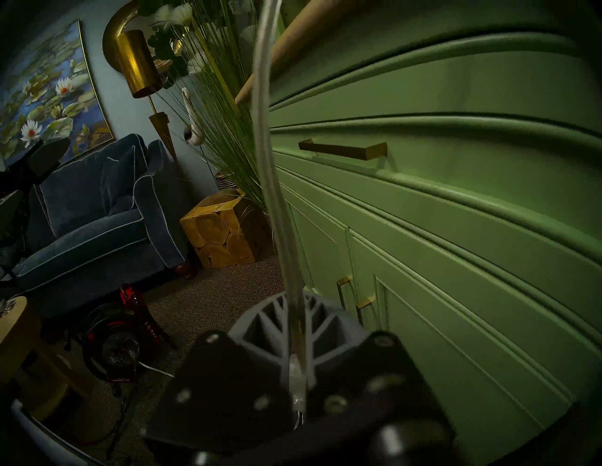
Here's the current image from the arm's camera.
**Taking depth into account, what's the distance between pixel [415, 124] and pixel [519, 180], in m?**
Best guess: 0.074 m.

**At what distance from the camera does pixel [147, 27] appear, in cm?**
I'd estimate 138.9 cm.

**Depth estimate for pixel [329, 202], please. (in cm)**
Estimated at 33.9 cm.

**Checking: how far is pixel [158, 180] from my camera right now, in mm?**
I'd estimate 1258 mm.

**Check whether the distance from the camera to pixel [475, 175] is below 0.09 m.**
no

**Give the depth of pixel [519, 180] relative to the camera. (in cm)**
Looks like 9.5 cm.

